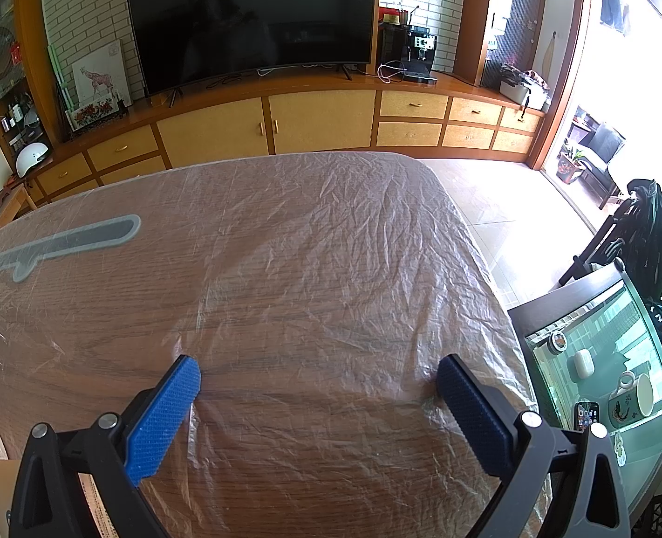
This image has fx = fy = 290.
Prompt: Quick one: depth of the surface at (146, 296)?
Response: 13.0 cm

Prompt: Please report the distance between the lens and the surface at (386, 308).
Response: 13.1 cm

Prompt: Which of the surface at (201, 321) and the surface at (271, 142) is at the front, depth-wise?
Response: the surface at (201, 321)

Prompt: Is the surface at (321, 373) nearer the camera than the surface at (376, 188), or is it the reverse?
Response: the surface at (321, 373)

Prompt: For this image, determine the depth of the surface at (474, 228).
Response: 133.2 cm

